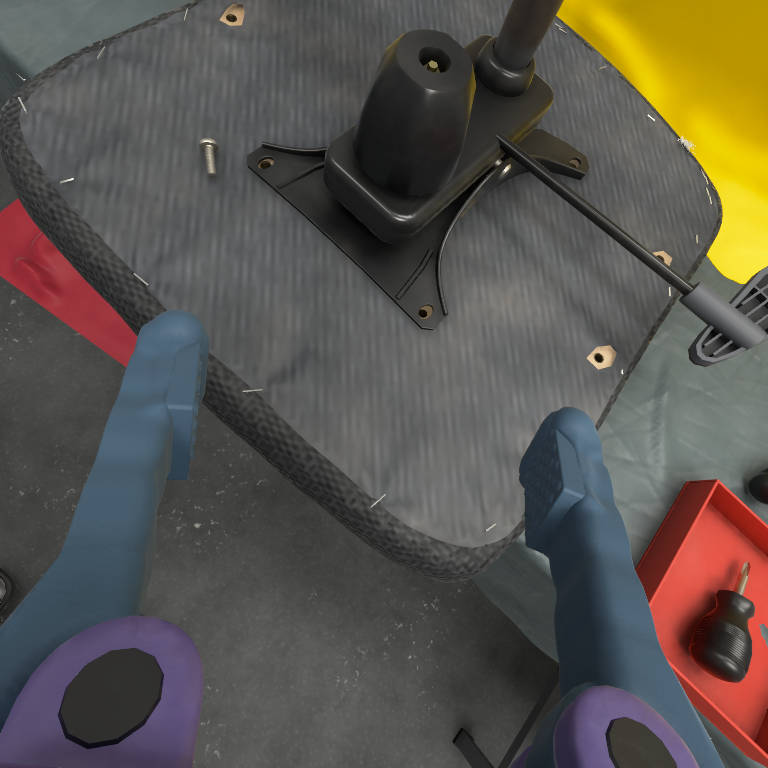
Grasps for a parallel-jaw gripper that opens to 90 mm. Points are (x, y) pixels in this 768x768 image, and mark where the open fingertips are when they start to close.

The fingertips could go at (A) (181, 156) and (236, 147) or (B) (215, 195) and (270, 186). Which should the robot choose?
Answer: A

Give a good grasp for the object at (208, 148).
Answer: [[209, 121], [214, 206]]

